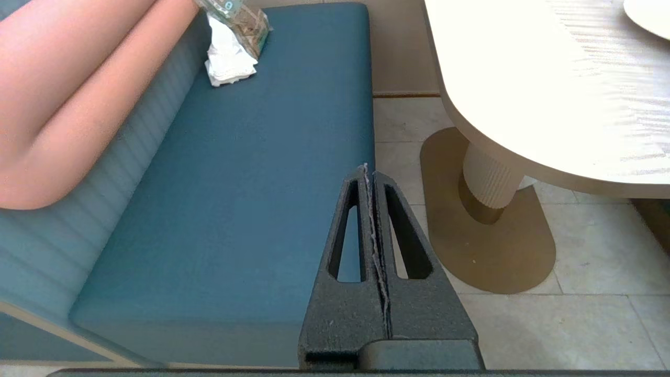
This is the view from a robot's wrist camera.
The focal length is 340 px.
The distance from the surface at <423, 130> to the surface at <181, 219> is 1134 millimetres.
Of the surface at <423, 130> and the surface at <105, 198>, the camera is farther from the surface at <423, 130>.
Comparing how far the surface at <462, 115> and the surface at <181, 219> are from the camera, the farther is the surface at <181, 219>.
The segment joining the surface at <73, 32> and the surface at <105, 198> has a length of 291 millimetres.
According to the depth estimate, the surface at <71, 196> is 576 millimetres from the camera.
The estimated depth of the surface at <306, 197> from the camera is 675 millimetres.
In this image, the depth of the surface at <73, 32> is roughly 568 millimetres.
